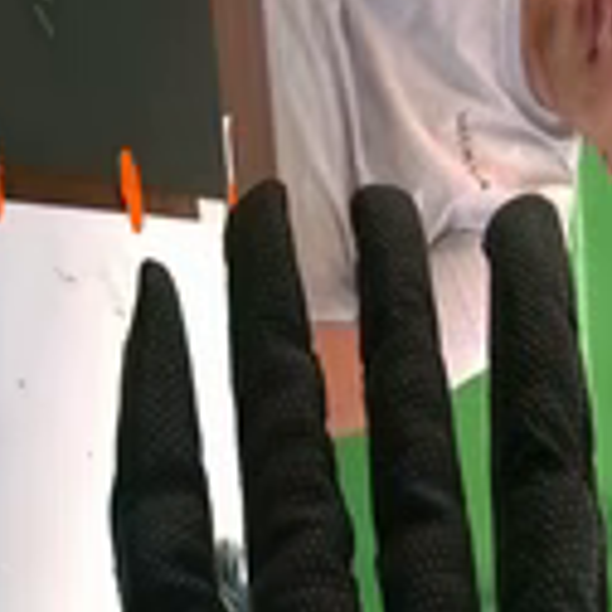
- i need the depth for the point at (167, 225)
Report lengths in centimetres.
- 27.5 centimetres
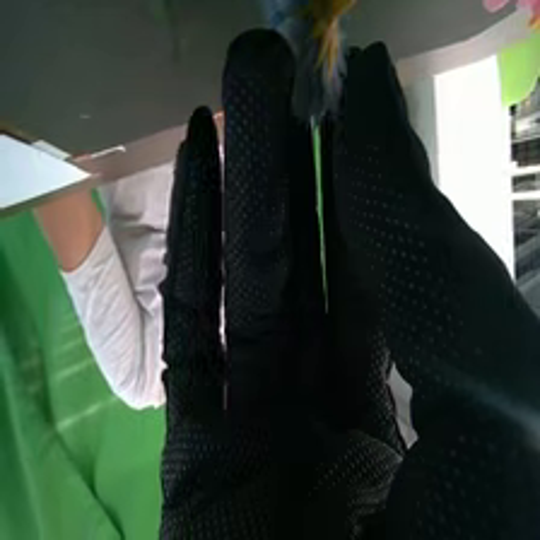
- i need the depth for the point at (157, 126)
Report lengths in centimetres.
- 20.2 centimetres
